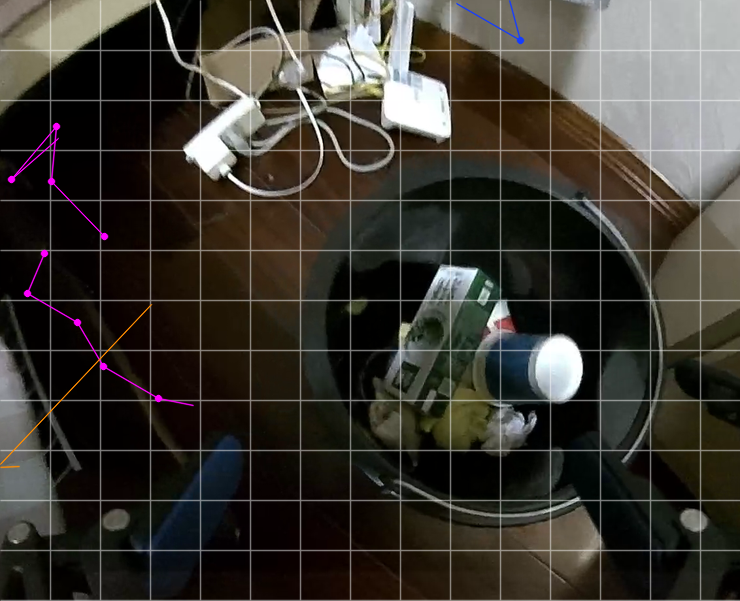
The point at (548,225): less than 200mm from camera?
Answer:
nope
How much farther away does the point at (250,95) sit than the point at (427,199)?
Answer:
323mm
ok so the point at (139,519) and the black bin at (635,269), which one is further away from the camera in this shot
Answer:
the black bin at (635,269)
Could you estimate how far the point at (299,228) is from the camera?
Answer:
540mm
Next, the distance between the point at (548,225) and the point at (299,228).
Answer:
346mm
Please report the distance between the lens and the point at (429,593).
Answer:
364mm
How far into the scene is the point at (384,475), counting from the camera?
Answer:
192mm
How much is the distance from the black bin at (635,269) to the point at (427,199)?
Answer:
160mm
